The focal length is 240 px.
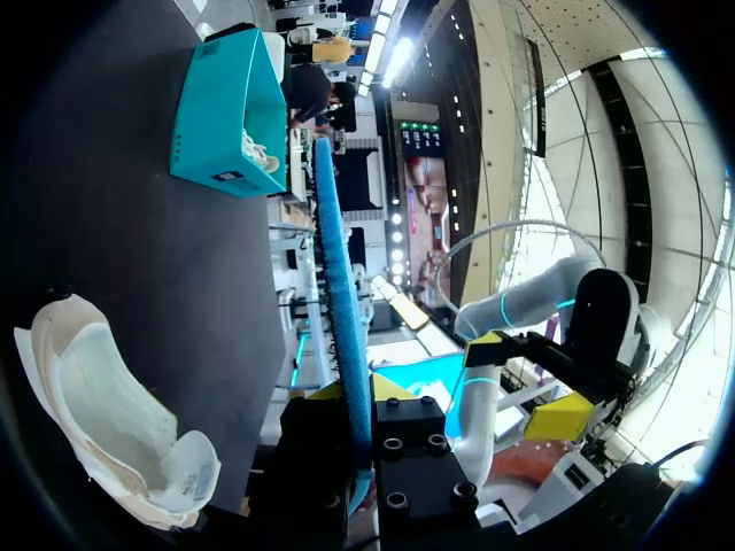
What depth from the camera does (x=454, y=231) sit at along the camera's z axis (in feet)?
21.221

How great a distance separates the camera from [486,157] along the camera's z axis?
4.620 m

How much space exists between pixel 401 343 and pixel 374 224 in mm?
3311

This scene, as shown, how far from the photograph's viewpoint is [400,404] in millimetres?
74

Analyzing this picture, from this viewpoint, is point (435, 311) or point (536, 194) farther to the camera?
point (435, 311)

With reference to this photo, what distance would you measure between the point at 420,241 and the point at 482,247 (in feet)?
5.733

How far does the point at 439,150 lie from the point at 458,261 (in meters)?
3.262

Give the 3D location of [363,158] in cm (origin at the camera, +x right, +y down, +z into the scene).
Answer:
(-4.1, -338.8, 612.2)

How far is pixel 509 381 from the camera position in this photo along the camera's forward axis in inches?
161.40

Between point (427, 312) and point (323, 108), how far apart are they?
5.856 metres

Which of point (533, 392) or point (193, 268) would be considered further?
point (533, 392)

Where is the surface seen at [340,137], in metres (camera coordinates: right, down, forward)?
(-0.542, -3.204, 4.699)

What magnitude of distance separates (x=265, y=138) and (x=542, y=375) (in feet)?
8.795

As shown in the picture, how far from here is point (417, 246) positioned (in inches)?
258.74

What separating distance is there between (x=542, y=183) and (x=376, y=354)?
5.425 m

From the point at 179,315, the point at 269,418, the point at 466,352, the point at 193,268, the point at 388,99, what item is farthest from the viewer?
the point at 388,99

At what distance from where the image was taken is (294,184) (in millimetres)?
1899

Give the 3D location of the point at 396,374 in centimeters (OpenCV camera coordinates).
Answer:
(19.6, 57.4, 141.1)

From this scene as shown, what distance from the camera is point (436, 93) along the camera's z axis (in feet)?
17.997

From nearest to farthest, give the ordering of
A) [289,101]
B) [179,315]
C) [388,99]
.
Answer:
[179,315] < [289,101] < [388,99]

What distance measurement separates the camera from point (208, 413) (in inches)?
12.93

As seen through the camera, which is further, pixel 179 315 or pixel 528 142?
pixel 528 142

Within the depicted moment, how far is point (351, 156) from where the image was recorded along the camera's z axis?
6.078 meters
